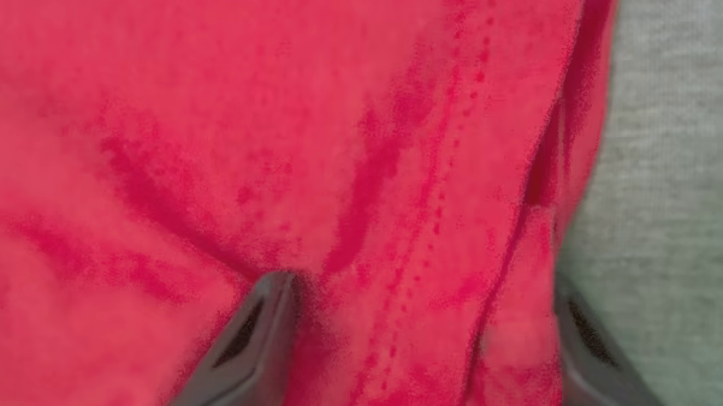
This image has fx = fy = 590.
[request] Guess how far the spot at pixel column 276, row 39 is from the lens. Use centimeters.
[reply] Around 10.7 centimeters.
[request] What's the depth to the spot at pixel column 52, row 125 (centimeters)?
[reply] Around 12.6 centimeters.
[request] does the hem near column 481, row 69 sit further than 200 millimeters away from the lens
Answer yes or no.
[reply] No.
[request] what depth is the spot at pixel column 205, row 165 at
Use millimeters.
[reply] Around 113 millimeters.
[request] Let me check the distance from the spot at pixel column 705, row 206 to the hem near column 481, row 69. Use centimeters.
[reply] Around 3.9 centimeters.
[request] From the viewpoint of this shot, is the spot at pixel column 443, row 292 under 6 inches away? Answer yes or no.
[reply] Yes.
